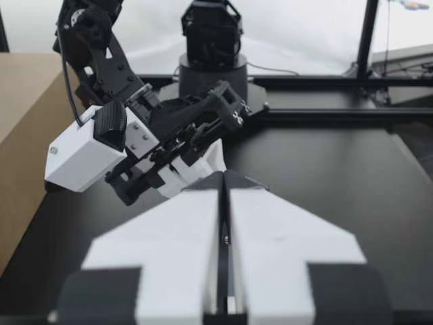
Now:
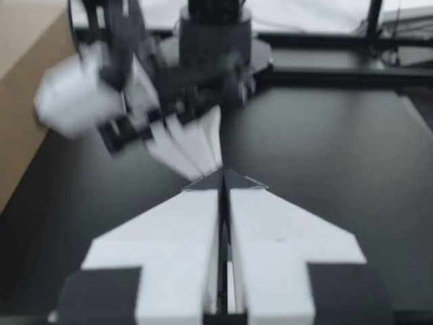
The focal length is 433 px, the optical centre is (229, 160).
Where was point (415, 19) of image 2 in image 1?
[403, 60]
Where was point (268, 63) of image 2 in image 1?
[264, 105]
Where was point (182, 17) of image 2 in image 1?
[181, 65]
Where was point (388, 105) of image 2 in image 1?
[379, 143]
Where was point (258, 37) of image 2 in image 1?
[253, 81]
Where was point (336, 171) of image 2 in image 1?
[332, 207]
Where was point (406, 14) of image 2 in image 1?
[394, 55]
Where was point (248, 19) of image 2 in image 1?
[244, 65]
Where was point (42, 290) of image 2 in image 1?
out of view
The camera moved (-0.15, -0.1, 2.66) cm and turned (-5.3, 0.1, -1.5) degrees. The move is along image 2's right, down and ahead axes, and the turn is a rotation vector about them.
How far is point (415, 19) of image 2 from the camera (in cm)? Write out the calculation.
Match in image 1: (403, 60)
Lens distortion: small
With the camera's turn undone = (403, 60) rotated by (5.3, -0.1, 1.5) degrees = (410, 22)
Shift in x = 410 − 415 = -5 px, too small to triangulate
Estimated depth ≈ 104.2 cm
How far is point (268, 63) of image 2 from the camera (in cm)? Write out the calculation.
Match in image 1: (264, 105)
Lens distortion: small
With the camera's turn undone = (264, 105) rotated by (5.3, -0.1, 1.5) degrees = (266, 65)
Shift in x = 266 − 268 = -2 px, too small to triangulate
Estimated depth ≈ 72.5 cm
